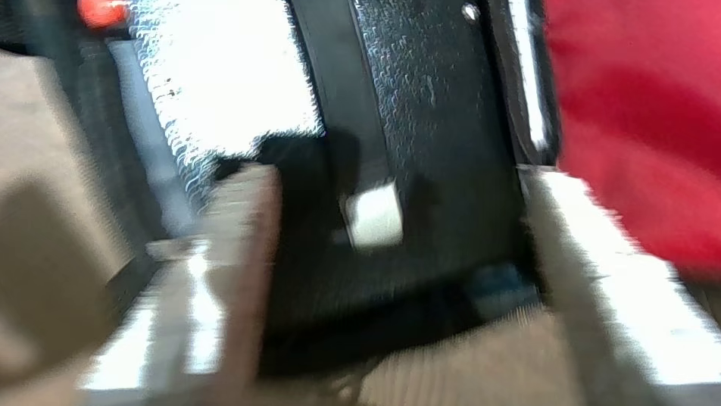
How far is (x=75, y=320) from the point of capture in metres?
0.37

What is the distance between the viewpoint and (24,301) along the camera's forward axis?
36.4cm

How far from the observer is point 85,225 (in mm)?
367

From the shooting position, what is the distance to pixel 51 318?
0.37 metres

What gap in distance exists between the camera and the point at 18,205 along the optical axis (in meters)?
0.36

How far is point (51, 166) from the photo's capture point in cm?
35.9

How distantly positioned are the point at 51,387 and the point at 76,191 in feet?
0.51

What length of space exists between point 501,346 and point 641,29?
31.2 cm

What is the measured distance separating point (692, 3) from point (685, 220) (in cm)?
9.5

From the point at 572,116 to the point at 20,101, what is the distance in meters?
0.37

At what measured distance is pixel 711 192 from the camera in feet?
0.71

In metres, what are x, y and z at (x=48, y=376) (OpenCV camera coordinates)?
(-0.241, 0.134, 0.373)

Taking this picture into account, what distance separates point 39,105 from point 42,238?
0.10 metres

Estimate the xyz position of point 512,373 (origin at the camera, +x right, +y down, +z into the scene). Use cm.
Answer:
(14.3, 16.2, 45.6)

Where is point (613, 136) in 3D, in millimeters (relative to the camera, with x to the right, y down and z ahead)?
(126, -33, 243)

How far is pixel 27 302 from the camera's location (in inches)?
14.35

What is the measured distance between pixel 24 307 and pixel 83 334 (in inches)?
1.80

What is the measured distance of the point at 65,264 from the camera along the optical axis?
367 millimetres
